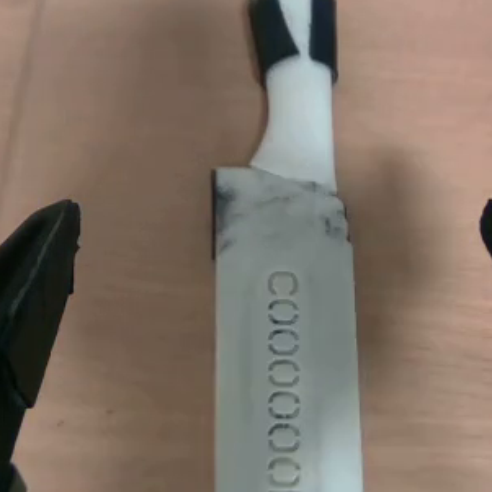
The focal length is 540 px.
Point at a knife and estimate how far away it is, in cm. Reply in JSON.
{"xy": [288, 453], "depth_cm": 13.4}
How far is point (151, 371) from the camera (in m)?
0.150
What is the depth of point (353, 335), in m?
0.149
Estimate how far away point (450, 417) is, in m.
0.147
